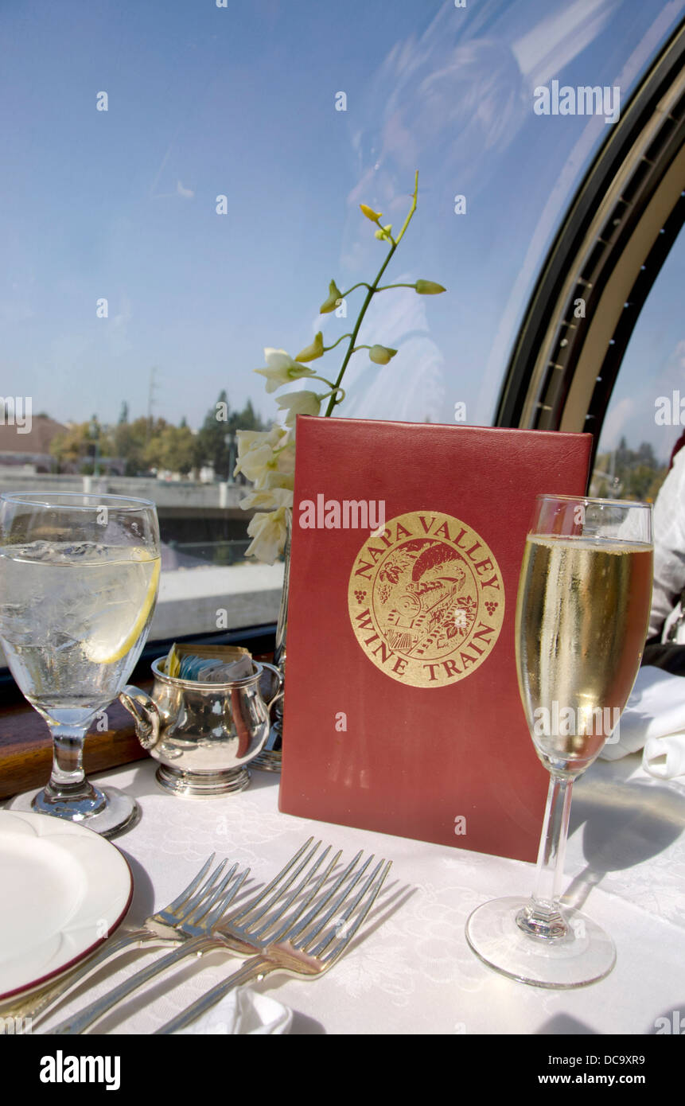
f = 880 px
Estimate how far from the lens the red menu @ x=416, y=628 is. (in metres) 0.428 m
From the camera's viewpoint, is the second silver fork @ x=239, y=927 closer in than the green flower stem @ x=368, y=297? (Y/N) Y
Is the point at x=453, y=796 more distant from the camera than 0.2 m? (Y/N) Y
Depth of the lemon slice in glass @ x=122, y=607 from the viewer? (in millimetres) 416 mm
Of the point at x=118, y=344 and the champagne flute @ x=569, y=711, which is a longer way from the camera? The point at x=118, y=344
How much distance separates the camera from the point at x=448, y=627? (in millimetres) 425 mm
